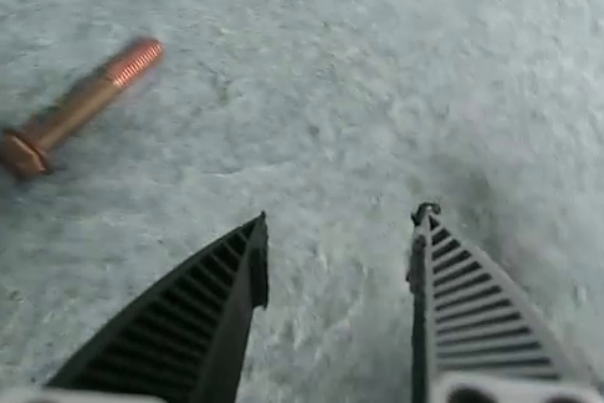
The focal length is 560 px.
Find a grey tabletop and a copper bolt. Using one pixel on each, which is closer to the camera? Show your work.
Grey tabletop: at (426, 23), depth ≈ 29.8 cm
Copper bolt: at (78, 107), depth ≈ 20.2 cm
Compare the depths: 20.2 < 29.8
Closer to the camera: copper bolt
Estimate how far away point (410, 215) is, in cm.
24.8
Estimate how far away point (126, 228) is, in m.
0.201
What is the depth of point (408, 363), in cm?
22.2
